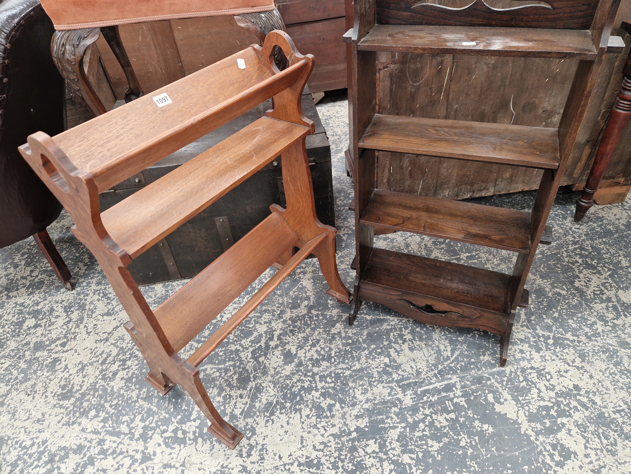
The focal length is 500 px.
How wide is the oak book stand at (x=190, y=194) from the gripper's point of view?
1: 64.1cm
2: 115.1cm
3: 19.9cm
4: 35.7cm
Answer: 1: 64.1cm
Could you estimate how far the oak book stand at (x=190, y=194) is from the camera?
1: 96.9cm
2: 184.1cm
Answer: 1: 96.9cm
